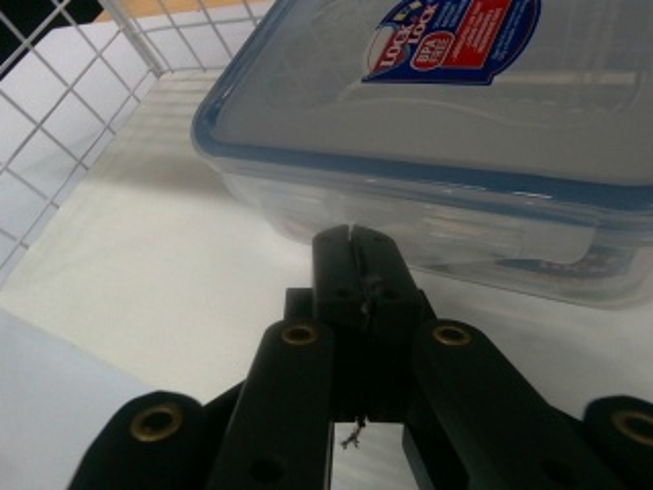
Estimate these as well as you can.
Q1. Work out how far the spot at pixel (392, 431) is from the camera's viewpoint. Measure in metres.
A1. 0.104 metres.

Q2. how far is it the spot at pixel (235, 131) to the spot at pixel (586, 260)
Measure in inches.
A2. 3.6 inches.

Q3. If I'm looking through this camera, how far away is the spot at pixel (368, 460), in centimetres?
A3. 10.1 centimetres.

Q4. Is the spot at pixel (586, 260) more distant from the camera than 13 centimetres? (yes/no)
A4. No.

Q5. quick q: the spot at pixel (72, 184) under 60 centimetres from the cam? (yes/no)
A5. Yes.

